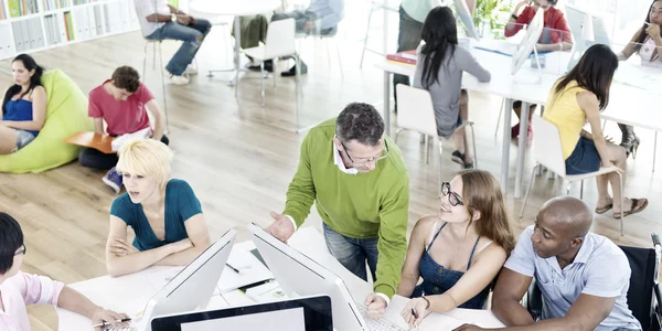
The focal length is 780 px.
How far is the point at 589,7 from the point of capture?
7.79 metres

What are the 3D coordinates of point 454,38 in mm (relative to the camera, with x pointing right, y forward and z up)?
(820, 5223, 849)

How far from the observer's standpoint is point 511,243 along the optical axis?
307cm

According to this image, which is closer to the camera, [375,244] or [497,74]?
[375,244]

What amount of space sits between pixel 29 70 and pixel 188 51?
1.59m

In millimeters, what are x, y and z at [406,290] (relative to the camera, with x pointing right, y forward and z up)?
(307, 3182, -508)

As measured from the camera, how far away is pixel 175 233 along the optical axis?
335cm

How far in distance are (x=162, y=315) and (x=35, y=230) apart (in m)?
3.08

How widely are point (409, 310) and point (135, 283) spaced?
1106 millimetres

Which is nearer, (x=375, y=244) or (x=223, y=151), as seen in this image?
(x=375, y=244)

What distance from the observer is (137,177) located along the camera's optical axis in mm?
3156

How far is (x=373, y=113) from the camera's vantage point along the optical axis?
278 cm

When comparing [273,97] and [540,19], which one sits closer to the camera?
[540,19]

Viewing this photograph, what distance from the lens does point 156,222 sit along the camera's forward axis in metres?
3.33

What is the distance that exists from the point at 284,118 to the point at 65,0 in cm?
215

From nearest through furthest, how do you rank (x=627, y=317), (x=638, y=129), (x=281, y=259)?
1. (x=281, y=259)
2. (x=627, y=317)
3. (x=638, y=129)

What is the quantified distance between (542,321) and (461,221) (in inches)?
19.0

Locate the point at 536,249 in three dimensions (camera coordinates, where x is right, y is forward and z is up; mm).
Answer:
(756, 2879, -310)

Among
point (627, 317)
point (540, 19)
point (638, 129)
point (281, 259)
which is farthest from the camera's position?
point (638, 129)

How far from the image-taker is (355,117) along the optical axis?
275 centimetres

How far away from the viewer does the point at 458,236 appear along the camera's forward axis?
312 centimetres

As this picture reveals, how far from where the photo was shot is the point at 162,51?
6559mm

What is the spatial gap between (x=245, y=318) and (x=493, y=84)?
358 cm
